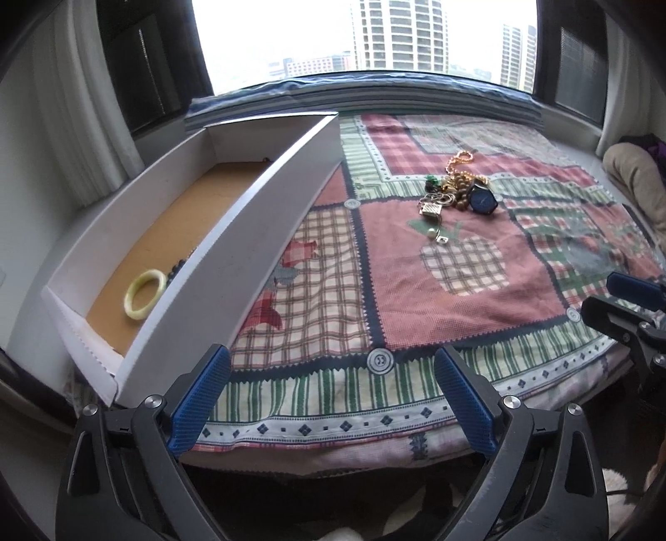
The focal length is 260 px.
Question: Going by depth from the camera, is the surface at (350, 461) the nearer one relative to the surface at (421, 355)? Yes or no?
Answer: yes

Question: If I'm looking through this camera, how far away is the surface at (292, 479)?
Answer: About 19.4 cm.

Question: How far does the surface at (326, 394) lie from the point of view of this shot?
Answer: The camera is 18.8 cm from the surface at (326, 394).

Question: For this image, determine the depth of the surface at (421, 446).
Answer: Looks like 16.4 cm.

Question: does the surface at (202, 251) sit further than 7.8 cm away from the lens
Yes or no?
Answer: yes

Question: If I drew a straight line from the surface at (326, 394) to the surface at (421, 355), how long would it be?
Answer: I'd say 8.7 cm.

Question: Find the real distance, not the image one, between the surface at (350, 461) and the surface at (421, 446).
Answer: Just about 5.8 cm.

Question: Estimate the camera's range to the surface at (180, 291).
Answer: The camera is 16.3 cm from the surface at (180, 291).

